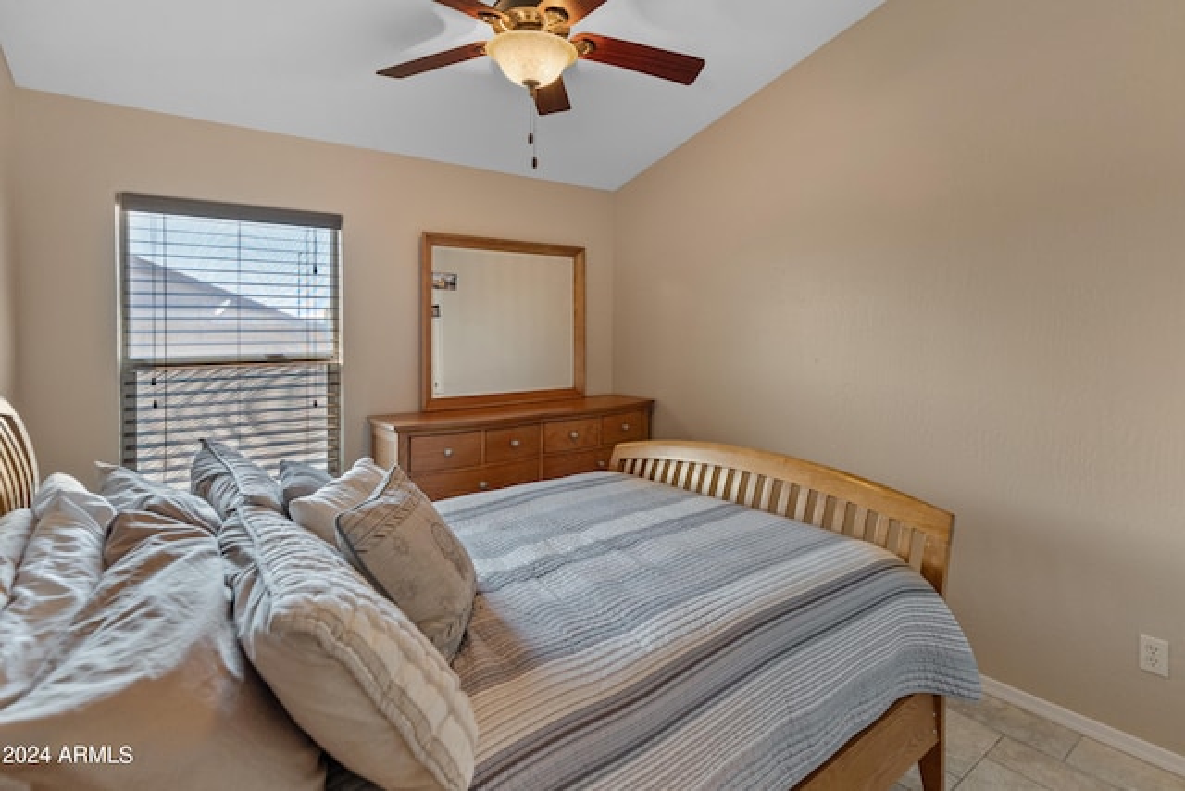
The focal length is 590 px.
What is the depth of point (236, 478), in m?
1.524
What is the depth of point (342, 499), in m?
1.410
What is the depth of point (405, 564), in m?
1.204
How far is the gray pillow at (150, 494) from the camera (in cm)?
133.8
